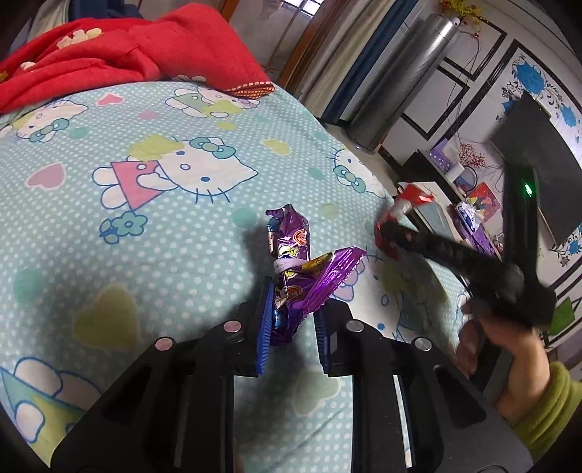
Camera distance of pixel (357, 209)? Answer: 0.220 m.
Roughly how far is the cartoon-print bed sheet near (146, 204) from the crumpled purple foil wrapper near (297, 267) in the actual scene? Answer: 0.097 m.
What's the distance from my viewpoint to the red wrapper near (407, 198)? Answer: 0.216 m.
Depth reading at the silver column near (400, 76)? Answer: 1.536 m.
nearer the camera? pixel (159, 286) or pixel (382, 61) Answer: Pixel (159, 286).
